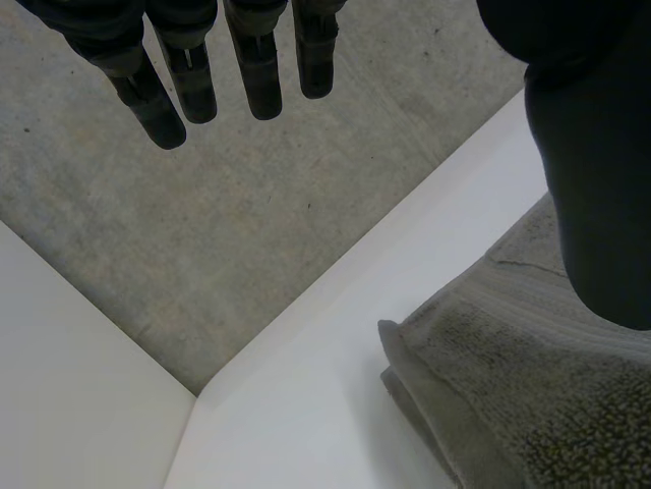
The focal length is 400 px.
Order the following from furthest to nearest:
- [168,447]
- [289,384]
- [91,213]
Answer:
[91,213] > [168,447] > [289,384]

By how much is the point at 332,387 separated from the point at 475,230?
21.2 cm

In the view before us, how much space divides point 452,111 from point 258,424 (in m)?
0.56

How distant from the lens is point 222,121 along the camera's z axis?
0.62 meters

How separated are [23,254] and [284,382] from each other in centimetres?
44.2

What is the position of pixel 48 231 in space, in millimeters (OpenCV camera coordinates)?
(-428, -25, 609)

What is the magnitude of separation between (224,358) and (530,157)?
1.781ft

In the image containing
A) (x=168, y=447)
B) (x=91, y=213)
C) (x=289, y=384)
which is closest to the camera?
(x=289, y=384)

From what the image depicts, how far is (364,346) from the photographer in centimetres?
38.5

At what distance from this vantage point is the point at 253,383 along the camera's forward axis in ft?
1.66

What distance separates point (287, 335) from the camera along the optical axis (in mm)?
564

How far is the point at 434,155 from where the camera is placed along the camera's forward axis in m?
0.67

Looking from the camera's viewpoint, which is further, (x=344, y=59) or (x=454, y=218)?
(x=344, y=59)

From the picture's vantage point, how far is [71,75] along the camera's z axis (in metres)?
0.58

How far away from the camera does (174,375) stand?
664 mm

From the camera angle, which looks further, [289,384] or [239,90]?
[239,90]

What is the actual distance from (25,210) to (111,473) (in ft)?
1.38

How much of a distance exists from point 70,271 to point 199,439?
344 millimetres

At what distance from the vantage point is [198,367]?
2.195 feet

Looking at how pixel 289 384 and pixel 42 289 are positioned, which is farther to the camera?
pixel 42 289

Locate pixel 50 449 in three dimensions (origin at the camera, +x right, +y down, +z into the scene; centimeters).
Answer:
(-25.7, 18.8, 36.9)

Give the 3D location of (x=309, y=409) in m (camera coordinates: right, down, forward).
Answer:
(-0.015, 0.146, 0.361)

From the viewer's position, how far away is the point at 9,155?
0.59 m
